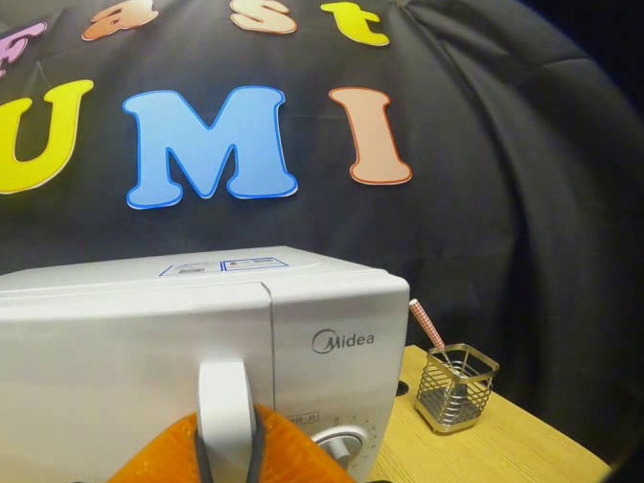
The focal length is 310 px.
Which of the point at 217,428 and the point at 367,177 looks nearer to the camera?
the point at 217,428

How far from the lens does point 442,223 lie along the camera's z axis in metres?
0.670

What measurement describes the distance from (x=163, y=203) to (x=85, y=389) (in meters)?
0.491

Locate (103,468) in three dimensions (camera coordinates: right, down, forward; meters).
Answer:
(-0.106, 0.137, 0.092)

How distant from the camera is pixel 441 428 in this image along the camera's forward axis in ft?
0.972

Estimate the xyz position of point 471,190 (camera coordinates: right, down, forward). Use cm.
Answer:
(36.0, -14.8, 67.4)

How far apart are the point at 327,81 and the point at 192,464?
767mm

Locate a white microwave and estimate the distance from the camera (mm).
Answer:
(68, 364), 94 mm

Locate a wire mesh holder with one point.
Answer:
(455,389)

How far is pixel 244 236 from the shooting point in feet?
1.857

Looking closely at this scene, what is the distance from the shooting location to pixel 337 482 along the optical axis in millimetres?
71

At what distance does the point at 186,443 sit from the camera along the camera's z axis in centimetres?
8.3

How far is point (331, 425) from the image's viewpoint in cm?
13.9

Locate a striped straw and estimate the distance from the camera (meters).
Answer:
(427, 325), 0.370 meters

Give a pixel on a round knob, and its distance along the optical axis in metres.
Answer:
[339,444], 0.136 metres

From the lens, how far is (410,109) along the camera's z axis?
69.0cm

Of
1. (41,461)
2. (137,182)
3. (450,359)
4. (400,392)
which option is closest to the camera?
(41,461)

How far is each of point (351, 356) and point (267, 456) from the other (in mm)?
68

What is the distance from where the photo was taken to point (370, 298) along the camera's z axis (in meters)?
0.142

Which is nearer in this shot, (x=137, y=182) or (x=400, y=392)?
(x=400, y=392)

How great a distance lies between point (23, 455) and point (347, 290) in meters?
0.219
